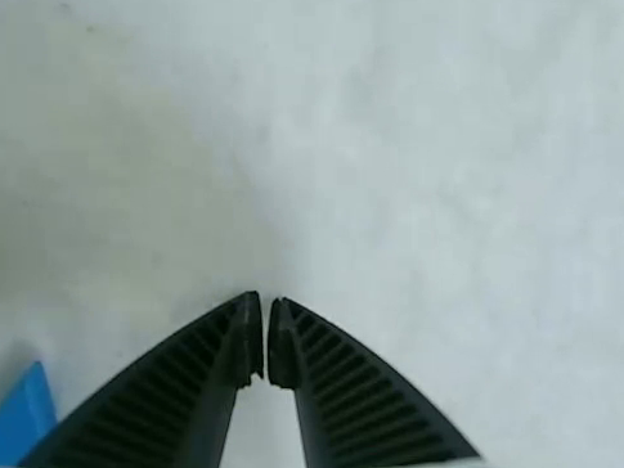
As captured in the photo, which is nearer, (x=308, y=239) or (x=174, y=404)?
(x=174, y=404)

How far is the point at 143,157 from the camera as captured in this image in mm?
111

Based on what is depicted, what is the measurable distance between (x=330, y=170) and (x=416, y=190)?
0.056 ft

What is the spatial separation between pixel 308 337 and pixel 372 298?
0.063 ft

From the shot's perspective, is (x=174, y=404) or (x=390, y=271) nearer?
(x=174, y=404)

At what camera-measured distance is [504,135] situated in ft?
0.354

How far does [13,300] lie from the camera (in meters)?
0.123

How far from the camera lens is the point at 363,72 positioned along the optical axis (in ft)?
0.341

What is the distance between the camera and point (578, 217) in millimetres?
114

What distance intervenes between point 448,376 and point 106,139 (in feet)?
0.283

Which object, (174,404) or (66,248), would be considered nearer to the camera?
(174,404)

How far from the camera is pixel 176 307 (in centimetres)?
12.3

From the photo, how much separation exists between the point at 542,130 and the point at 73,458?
94mm

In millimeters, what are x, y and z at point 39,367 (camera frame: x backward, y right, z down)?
(-127, -60, 30)

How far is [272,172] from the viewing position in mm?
111

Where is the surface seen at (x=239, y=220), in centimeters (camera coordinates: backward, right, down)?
(-11.5, -1.4, -0.3)

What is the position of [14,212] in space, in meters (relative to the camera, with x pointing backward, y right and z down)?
(-0.116, -0.060, -0.004)

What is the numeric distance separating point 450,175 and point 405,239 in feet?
0.050

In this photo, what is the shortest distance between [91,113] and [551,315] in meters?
0.099

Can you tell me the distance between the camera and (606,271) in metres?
0.117

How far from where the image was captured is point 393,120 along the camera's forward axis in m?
0.107
